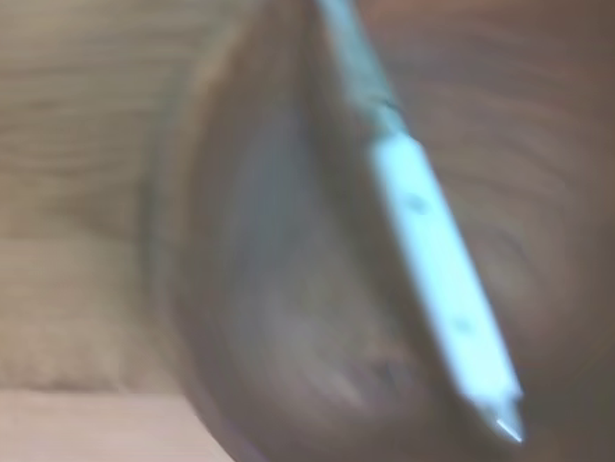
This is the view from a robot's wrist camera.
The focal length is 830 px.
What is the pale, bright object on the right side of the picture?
It is the white handle of a utensil, with two dark rivet-like spots on it.
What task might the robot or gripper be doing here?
Picking up or placing a utensil
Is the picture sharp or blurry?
Blurry
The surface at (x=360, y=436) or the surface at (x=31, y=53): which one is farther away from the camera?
The surface at (x=31, y=53)
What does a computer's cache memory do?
It keeps frequently used data close to the processor so it can be reached quickly.
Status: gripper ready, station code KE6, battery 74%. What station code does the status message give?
The station code is KE6.
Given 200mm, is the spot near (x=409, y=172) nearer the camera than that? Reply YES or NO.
NO
